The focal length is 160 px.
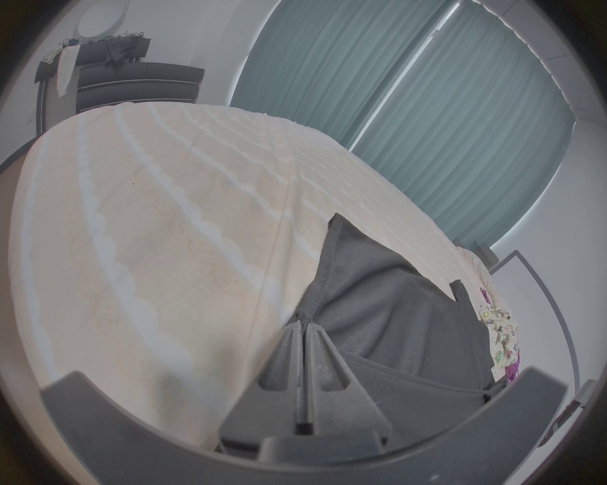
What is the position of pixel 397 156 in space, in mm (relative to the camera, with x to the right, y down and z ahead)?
(845, -767, 1231)

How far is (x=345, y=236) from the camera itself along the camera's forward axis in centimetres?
20.6

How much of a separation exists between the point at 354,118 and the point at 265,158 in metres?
1.45

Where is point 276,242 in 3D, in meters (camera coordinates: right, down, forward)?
(-0.025, 0.000, 0.155)

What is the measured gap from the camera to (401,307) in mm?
175

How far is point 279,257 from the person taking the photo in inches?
5.59

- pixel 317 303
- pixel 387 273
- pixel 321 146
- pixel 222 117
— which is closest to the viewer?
pixel 317 303

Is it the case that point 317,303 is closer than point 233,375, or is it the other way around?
point 233,375

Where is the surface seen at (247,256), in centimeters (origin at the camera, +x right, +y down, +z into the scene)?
(-4.6, 1.2, 13.3)

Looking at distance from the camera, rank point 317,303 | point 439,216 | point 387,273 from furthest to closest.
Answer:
1. point 439,216
2. point 387,273
3. point 317,303

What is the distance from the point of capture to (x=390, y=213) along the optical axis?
1.478 ft

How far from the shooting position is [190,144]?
202mm

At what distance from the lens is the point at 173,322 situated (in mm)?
75

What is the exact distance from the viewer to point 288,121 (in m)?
0.71

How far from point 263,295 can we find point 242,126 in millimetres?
443

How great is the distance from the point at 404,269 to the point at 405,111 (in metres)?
1.55

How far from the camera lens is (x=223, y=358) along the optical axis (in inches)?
3.04

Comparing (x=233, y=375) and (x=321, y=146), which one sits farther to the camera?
(x=321, y=146)

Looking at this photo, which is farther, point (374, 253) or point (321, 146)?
point (321, 146)

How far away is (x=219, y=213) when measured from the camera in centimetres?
14.6

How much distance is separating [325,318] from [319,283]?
0.03 meters

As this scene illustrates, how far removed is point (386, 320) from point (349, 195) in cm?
28.1

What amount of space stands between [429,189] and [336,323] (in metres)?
1.70
